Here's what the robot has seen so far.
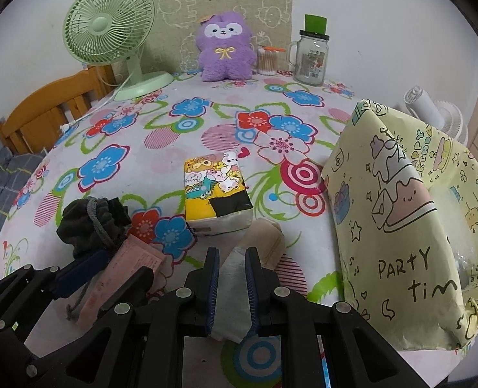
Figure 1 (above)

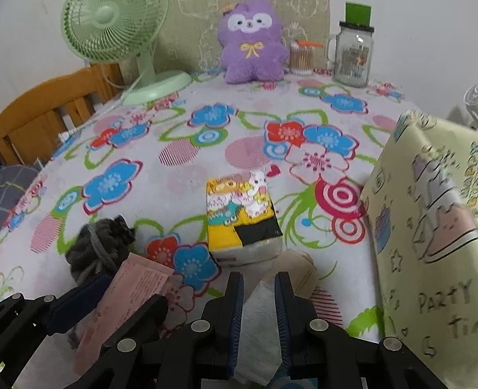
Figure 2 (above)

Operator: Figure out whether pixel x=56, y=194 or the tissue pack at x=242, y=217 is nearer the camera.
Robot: Looks like the tissue pack at x=242, y=217.
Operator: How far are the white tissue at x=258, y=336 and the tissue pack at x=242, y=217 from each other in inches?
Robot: Roughly 3.3 inches.
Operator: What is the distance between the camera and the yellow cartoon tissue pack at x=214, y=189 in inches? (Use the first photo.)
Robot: The camera is 6.3 inches from the yellow cartoon tissue pack at x=214, y=189.
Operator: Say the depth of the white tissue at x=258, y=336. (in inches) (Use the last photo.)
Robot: Around 4.5 inches.
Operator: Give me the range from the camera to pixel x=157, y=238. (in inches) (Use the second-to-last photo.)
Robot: The depth is 6.3 inches.
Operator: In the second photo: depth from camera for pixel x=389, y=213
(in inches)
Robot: 5.3 inches, roughly.
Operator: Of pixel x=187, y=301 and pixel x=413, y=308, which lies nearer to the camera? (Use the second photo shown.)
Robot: Pretty sure it's pixel x=413, y=308.
